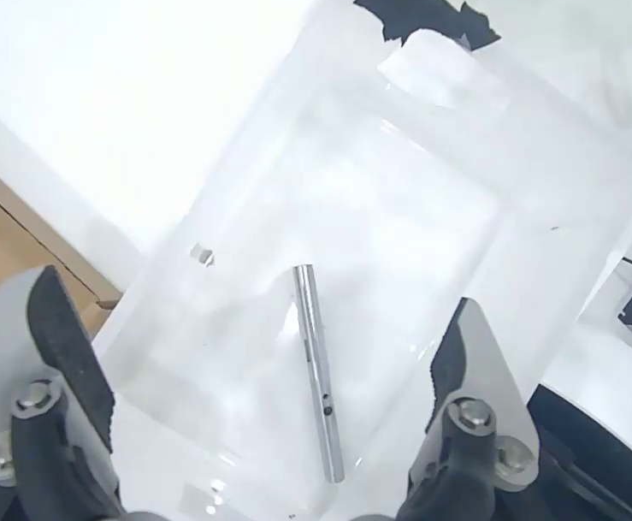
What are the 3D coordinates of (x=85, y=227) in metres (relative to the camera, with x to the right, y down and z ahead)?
(-0.161, -0.024, 0.265)

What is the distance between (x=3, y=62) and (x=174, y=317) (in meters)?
0.226

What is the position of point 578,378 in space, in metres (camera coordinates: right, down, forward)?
(0.200, 0.091, 0.347)

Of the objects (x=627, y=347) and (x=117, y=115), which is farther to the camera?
(x=627, y=347)

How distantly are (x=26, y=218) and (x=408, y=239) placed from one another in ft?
0.884

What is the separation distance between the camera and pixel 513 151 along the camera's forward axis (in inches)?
13.48

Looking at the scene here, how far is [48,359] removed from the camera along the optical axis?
0.081 m

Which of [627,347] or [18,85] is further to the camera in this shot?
[627,347]

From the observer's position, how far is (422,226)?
326 millimetres

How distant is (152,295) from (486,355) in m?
0.225

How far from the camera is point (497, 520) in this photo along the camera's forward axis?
0.267ft

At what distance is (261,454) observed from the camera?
285 mm

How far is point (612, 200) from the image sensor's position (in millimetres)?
360

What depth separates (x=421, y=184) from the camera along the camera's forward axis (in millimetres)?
326

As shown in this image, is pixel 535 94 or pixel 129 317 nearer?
pixel 129 317

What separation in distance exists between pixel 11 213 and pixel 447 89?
320mm

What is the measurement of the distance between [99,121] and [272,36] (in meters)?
0.140

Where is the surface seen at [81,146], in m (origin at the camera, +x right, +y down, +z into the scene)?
(-0.165, -0.083, 0.269)

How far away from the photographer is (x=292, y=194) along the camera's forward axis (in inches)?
11.97

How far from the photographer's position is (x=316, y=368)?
29.7cm

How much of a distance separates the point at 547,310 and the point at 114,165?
338mm
